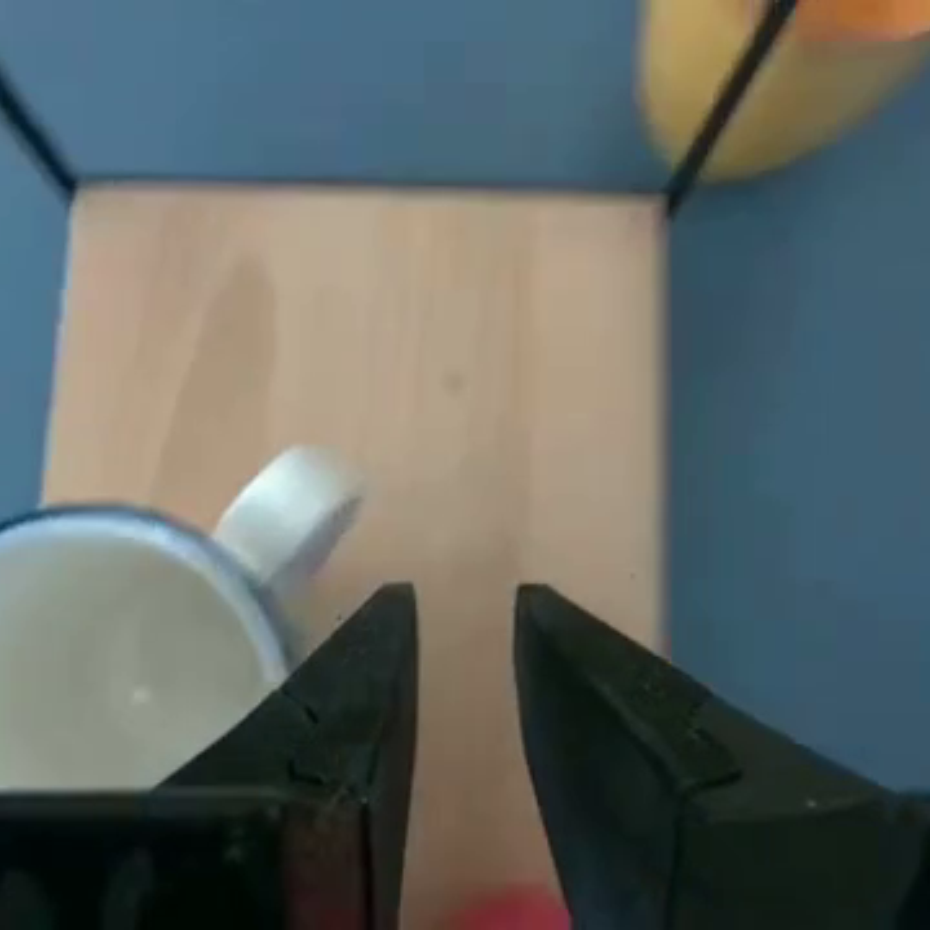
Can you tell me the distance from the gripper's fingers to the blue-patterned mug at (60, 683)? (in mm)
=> 96
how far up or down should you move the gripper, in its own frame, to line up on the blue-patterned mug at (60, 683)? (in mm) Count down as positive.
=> 40
